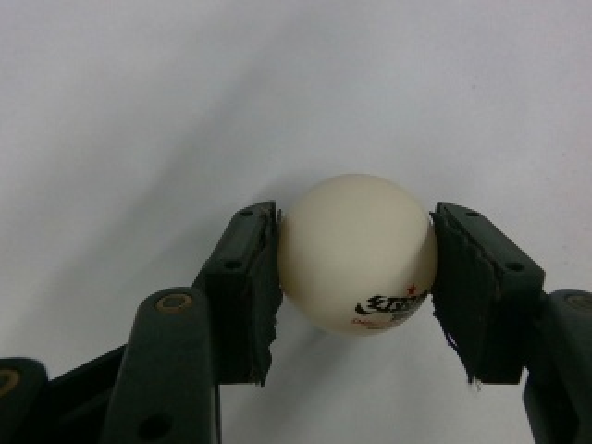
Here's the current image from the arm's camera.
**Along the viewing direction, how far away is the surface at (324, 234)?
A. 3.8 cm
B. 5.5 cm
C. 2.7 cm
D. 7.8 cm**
D. 7.8 cm

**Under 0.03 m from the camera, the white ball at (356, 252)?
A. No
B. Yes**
A. No

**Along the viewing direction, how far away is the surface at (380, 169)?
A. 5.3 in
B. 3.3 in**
A. 5.3 in

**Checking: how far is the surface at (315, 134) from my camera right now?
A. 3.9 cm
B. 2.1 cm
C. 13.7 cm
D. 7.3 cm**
C. 13.7 cm

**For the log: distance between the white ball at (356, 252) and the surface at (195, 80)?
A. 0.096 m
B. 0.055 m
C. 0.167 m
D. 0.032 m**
A. 0.096 m

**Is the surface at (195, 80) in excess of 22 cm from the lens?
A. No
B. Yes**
A. No

